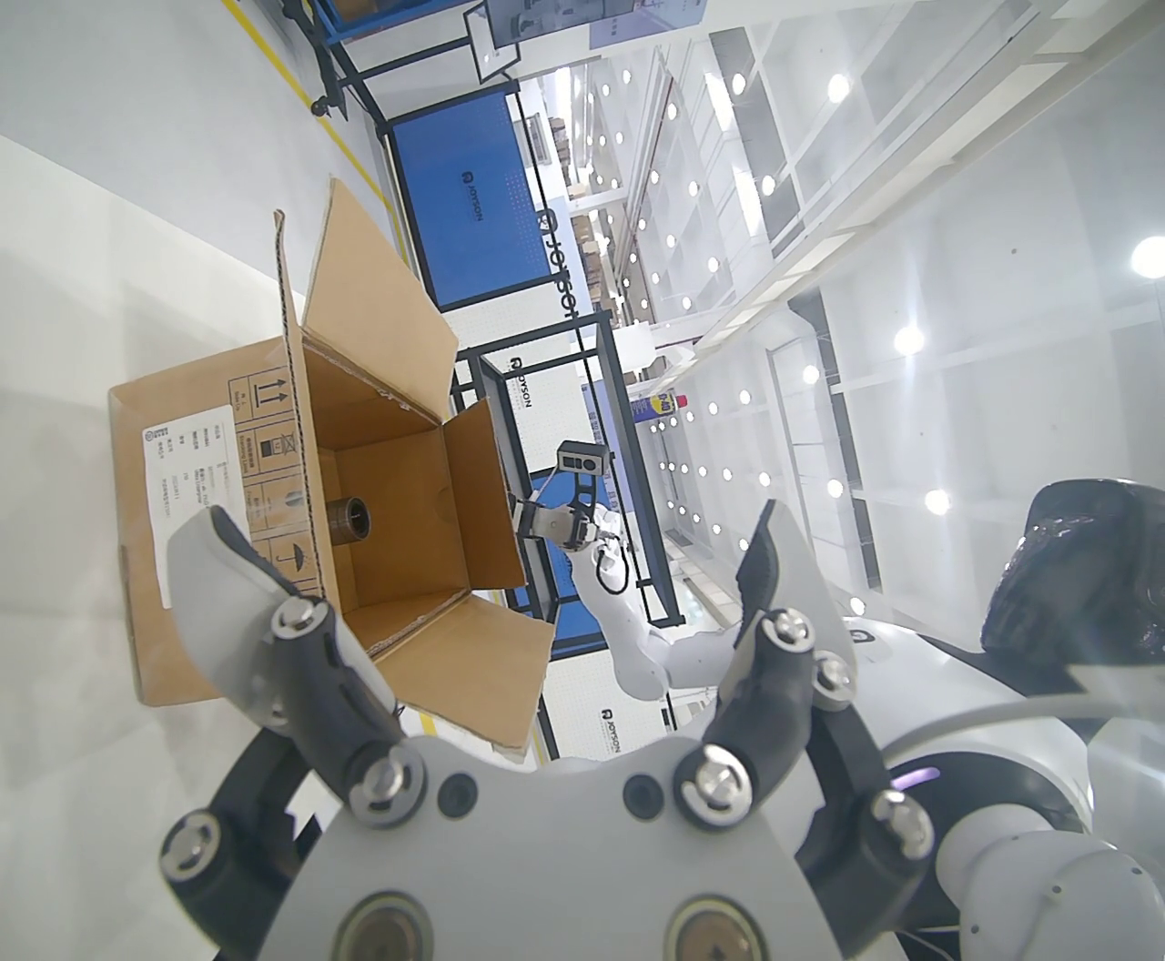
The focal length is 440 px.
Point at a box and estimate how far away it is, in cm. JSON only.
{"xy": [181, 475], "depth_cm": 29.3}
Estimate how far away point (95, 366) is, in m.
0.298
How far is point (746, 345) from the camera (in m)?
5.779
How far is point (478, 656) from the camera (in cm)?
37.1
